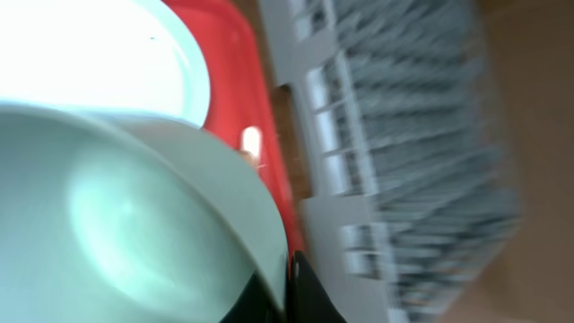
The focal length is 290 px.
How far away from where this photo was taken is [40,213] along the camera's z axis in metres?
0.113

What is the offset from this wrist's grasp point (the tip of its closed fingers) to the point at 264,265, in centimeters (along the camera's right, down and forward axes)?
(-0.5, -0.8, -2.4)

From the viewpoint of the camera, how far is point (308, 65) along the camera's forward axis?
341 millimetres

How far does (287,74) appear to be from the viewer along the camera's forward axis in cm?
36.6

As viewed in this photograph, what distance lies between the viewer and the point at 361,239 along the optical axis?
326mm

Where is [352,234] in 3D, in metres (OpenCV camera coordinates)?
(0.074, 0.082, 0.334)

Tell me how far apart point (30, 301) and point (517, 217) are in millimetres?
803

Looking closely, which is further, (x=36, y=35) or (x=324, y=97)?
(x=324, y=97)

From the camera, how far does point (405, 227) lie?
0.385 meters

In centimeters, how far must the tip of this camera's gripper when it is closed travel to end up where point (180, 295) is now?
6.9

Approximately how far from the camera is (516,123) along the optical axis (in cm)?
68.5

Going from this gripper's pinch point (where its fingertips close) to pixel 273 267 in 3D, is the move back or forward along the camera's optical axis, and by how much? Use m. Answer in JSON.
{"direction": "back", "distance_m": 0.018}

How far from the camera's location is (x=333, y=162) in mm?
339

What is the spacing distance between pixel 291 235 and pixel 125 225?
0.233m

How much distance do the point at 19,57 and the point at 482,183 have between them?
692 millimetres

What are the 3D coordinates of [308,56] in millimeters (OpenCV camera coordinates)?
(24, -123, 339)

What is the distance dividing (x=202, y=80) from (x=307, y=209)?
20.1 cm

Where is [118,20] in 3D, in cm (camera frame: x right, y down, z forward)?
(-15.7, -13.3, 26.9)

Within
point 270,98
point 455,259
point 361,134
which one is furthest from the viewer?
point 455,259

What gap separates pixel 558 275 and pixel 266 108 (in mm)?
804

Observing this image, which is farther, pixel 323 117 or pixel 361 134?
pixel 323 117

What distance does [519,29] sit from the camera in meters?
0.642

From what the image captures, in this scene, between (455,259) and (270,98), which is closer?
(270,98)

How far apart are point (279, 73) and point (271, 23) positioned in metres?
0.064

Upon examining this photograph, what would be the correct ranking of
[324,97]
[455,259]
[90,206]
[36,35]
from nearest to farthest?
[90,206] < [36,35] < [324,97] < [455,259]

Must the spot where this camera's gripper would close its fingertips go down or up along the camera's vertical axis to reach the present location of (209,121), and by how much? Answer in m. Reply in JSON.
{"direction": "up", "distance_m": 0.078}

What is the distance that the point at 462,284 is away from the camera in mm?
405
